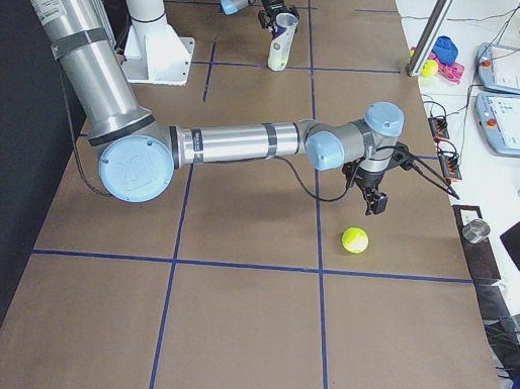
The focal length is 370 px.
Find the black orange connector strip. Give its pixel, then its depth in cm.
(449, 163), 128.7 cm
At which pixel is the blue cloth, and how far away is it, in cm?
(445, 50), 167.1 cm
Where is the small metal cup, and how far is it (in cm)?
(475, 230), 108.7 cm
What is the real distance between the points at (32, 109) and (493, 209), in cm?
149.5
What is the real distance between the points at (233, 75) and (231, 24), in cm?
31.6
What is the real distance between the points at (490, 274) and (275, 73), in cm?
95.2
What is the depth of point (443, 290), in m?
0.98
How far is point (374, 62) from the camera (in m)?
1.50
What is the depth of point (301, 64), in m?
1.49
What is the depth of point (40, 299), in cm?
96.8
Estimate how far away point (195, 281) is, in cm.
99.5
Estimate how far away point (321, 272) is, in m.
1.01
